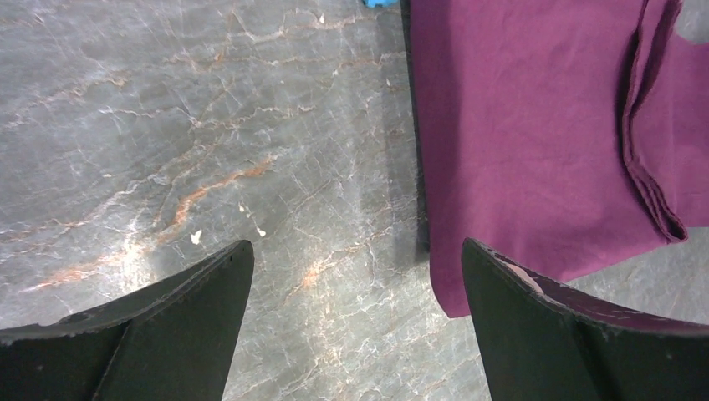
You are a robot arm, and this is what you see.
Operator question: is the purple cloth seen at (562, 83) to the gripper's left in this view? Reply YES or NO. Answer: NO
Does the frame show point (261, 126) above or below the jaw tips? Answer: Above
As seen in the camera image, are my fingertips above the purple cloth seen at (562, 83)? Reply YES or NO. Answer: NO
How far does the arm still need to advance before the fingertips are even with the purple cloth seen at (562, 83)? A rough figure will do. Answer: Approx. 9 inches
